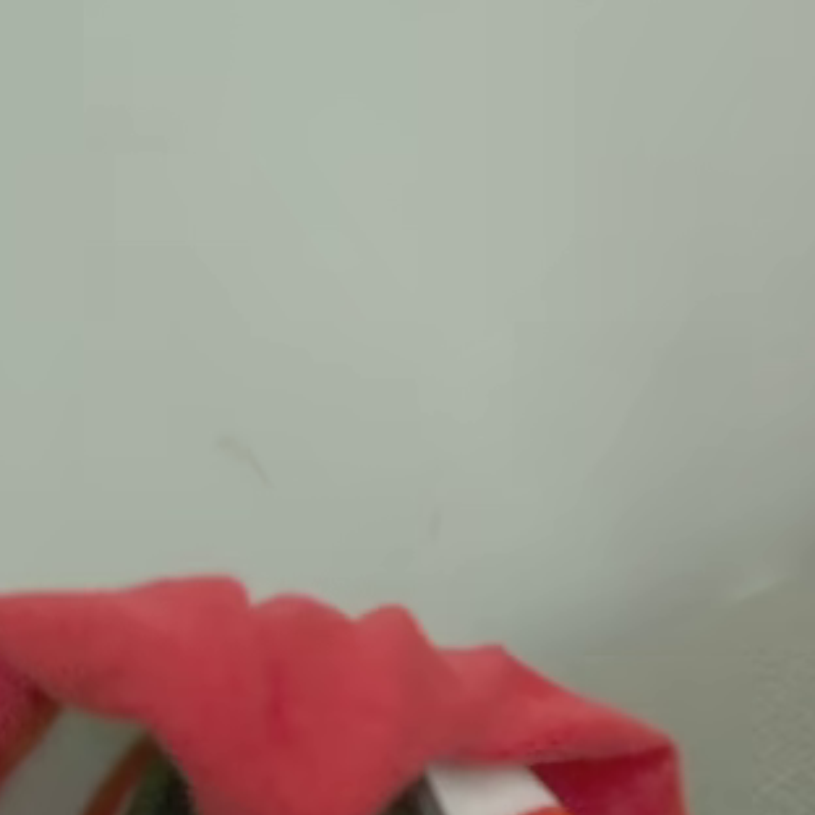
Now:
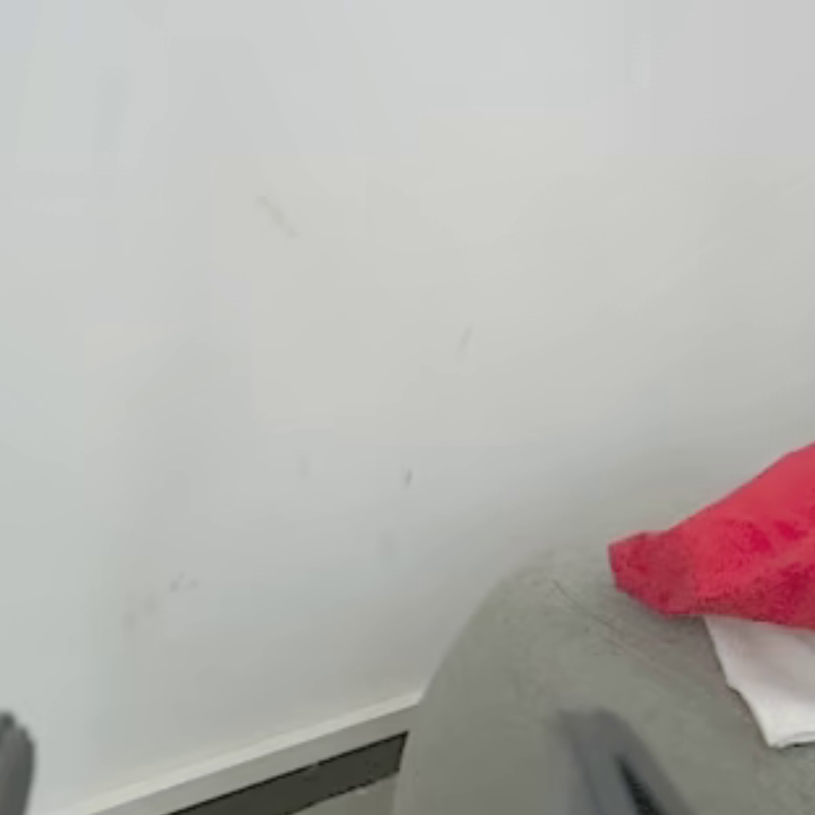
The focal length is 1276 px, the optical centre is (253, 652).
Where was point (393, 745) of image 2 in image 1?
out of view
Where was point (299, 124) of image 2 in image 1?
[235, 356]
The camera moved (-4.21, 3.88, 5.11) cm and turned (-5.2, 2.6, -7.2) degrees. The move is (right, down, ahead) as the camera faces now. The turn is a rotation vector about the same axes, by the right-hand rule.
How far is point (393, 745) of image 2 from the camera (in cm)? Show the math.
In image 1: out of view, so can't triangulate
Estimated depth: about 97.1 cm
